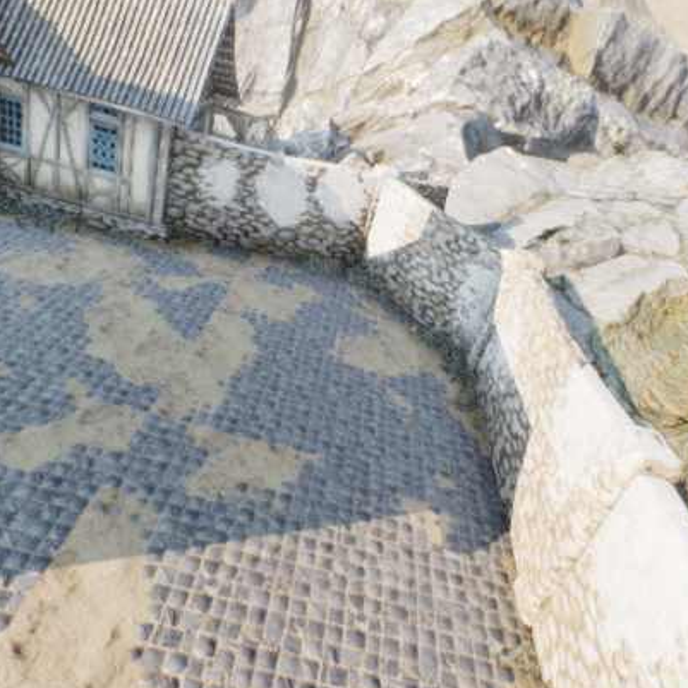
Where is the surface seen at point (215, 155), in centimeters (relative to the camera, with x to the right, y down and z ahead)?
(-350, -517, 1482)

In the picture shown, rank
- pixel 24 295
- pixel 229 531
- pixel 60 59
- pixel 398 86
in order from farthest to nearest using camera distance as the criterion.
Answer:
1. pixel 398 86
2. pixel 60 59
3. pixel 24 295
4. pixel 229 531

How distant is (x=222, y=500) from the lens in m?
8.42

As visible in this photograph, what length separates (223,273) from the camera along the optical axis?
14.8m

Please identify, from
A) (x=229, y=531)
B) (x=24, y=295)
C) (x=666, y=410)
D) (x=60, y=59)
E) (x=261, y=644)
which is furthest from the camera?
(x=60, y=59)

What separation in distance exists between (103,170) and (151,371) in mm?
7190

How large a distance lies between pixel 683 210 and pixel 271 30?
117 feet

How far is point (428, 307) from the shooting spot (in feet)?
49.4

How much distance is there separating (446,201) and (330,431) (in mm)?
8923

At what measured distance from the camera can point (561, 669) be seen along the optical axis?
6.94 meters

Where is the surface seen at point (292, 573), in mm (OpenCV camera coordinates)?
(-702, 3138, 7674)

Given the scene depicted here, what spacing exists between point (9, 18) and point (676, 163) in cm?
2330

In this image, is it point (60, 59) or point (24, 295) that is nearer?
point (24, 295)

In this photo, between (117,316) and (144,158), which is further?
(144,158)

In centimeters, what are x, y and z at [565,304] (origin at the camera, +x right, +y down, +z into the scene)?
(510, -93, 1254)

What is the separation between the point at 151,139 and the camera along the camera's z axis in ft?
46.5

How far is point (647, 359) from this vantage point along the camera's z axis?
11364 millimetres

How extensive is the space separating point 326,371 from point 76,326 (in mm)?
5207

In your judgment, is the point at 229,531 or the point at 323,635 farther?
the point at 229,531

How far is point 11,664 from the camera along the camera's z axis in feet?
19.5

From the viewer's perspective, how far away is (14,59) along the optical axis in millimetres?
13311

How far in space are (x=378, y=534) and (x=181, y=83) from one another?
11751 millimetres

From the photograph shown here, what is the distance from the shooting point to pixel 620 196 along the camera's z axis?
759 inches
